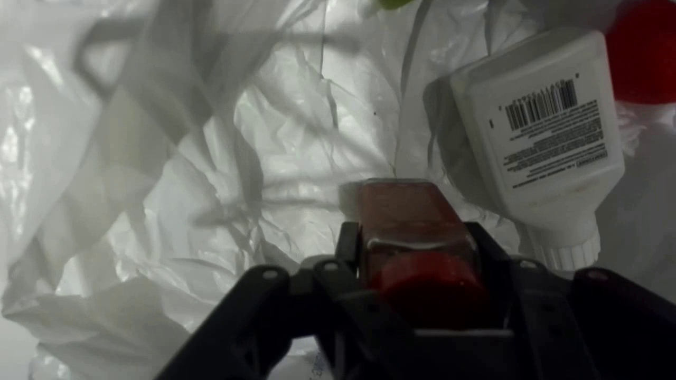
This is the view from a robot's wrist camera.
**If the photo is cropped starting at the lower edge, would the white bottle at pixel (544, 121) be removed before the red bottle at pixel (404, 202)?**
no

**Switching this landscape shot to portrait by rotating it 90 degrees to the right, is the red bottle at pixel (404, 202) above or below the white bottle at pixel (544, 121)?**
above

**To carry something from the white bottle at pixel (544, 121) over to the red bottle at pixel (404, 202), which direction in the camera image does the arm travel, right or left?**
left

